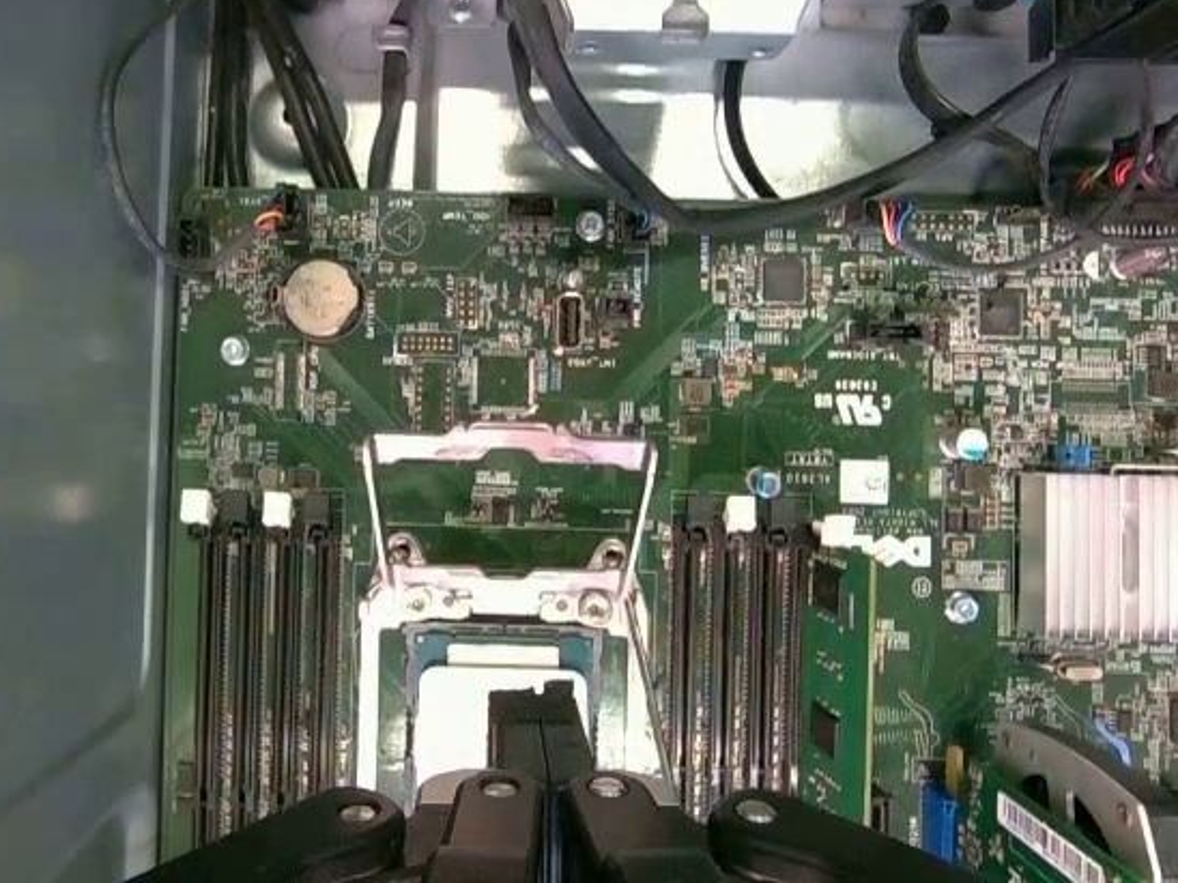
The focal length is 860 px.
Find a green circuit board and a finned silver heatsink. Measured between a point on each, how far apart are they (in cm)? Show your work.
Green circuit board: pixel (802, 357), depth: about 22.6 cm
Finned silver heatsink: pixel (1099, 533), depth: about 21.4 cm
Difference across the image: about 8.4 cm
Depth difference = 22.6 - 21.4 = 1.2 cm
Straight-line distance = sqrt(difference across the image^2 + depth difference^2) = sqrt(8.4^2 + 1.2^2) = 8.5 cm
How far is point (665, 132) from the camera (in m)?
0.243
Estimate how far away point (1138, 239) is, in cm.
22.3
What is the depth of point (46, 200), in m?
0.166
